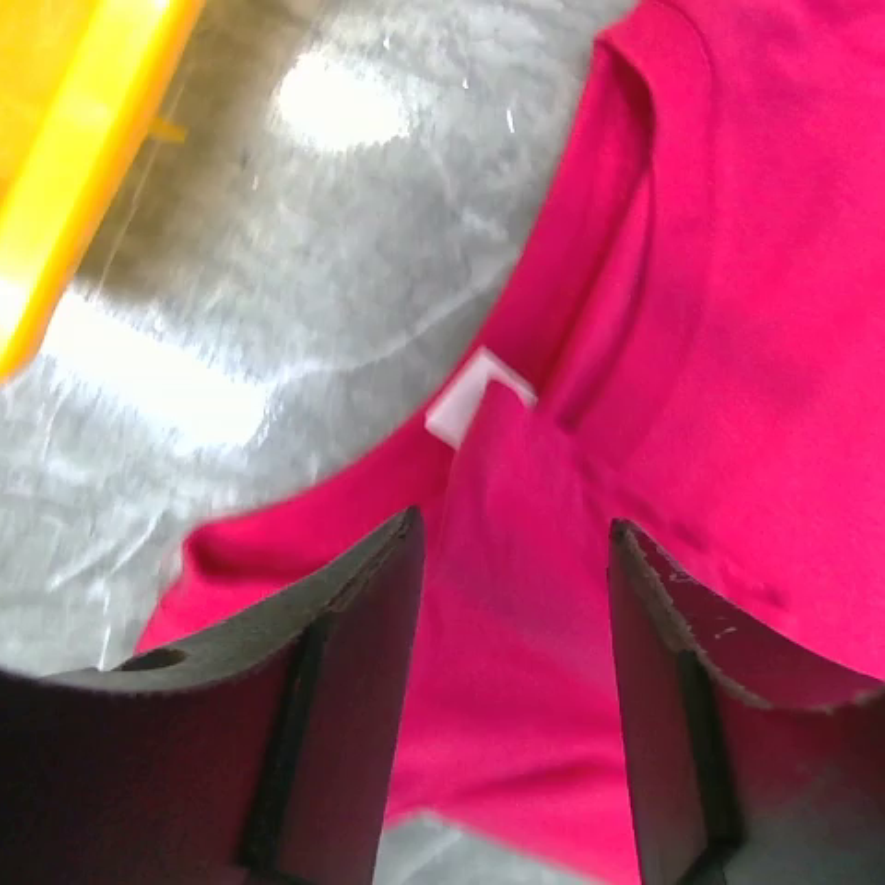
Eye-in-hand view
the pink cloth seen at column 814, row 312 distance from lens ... 22.4 centimeters
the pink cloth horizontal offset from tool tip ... 8.9 centimeters to the right
